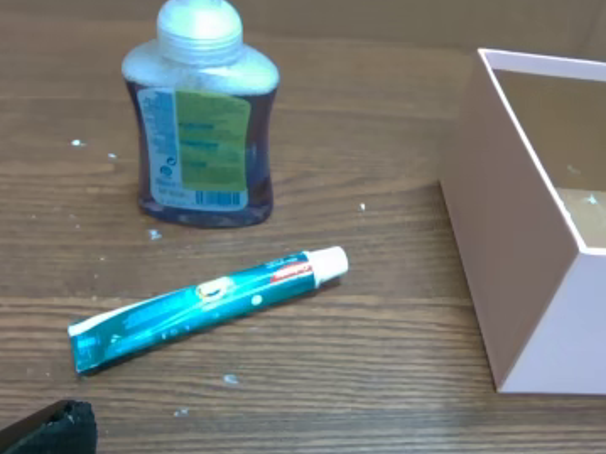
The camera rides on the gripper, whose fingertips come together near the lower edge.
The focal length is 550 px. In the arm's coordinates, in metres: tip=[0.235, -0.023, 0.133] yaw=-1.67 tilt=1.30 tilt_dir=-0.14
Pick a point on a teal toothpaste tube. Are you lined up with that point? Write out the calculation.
Teal toothpaste tube: at (142, 324)
Going straight down, the gripper lands: below the picture
Error right in the picture ≈ -0.083 m
Error up in the picture ≈ 0.123 m
Picture right, in the arm's axes = (cos(yaw), sin(yaw)) = (cos(-1.67), sin(-1.67)) = (-0.099, -0.995)
Picture up, in the arm's axes = (-sin(yaw), cos(yaw)) = (0.995, -0.099)
Move = error right · picture right + error up · picture up = -0.083 · (-0.099, -0.995) + 0.123 · (0.995, -0.099) = (0.131, 0.070) m
Goal = tip + move = (0.235, -0.023) + (0.131, 0.070) = (0.366, 0.047) m
Distance to move = √(0.131² + 0.070²) = 0.149 m
Lined up (within 0.02 m)? 0.149 ≥ 0.02, so no
